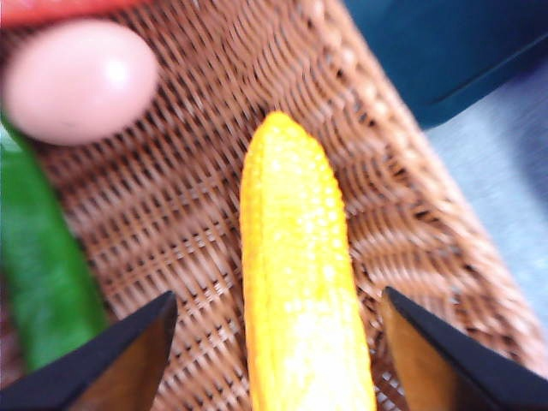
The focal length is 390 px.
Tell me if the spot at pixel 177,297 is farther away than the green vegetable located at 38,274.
yep
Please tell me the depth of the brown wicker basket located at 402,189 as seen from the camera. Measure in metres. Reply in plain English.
The distance between the lens and the brown wicker basket located at 402,189 is 0.152 m.
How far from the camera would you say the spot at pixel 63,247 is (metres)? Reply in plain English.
In camera coordinates, the spot at pixel 63,247 has a depth of 0.157 m.
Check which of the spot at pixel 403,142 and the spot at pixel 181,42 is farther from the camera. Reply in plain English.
Of the spot at pixel 403,142 and the spot at pixel 181,42, the more remote from the camera is the spot at pixel 181,42.
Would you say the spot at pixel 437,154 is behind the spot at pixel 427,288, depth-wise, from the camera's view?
yep
